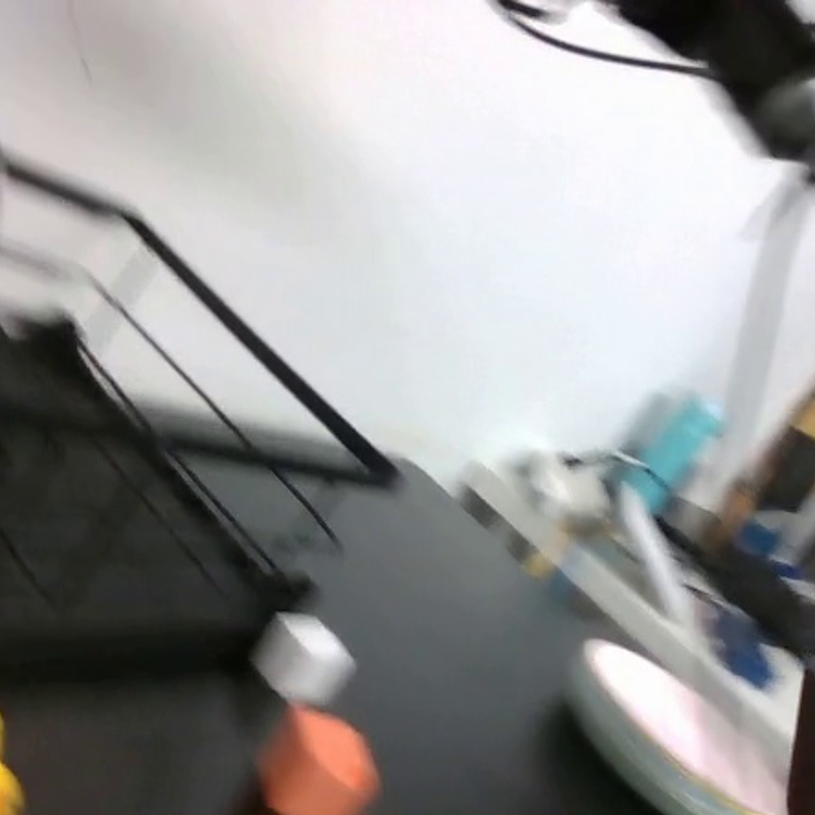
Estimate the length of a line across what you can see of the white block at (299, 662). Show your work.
True size: about 4.7 cm
Edges: (273, 688), (331, 631)
Size in the image = sqrt((331 - 273)^2 + (688 - 631)^2) = 81 px
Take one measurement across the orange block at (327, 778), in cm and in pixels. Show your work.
True size: about 5.7 cm
Edges: (270, 742), (366, 803)
Size in the image = sqrt((366 - 270)^2 + (803 - 742)^2) = 114 px
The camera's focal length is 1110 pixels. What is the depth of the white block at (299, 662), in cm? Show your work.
Depth = focal length * true size / size in the image = 1110 * 4.7 / 81 = 64.4 cm
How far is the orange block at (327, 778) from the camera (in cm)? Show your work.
Depth = focal length * true size / size in the image = 1110 * 5.7 / 114 = 55.5 cm
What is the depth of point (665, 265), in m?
1.509
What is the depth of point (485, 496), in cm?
156.5
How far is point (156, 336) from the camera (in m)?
0.914
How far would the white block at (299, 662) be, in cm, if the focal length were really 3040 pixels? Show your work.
Depth = focal length * true size / size in the image = 3040 * 4.7 / 81 = 176.4 cm
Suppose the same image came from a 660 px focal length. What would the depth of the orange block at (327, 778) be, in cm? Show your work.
Depth = focal length * true size / size in the image = 660 * 5.7 / 114 = 33.0 cm
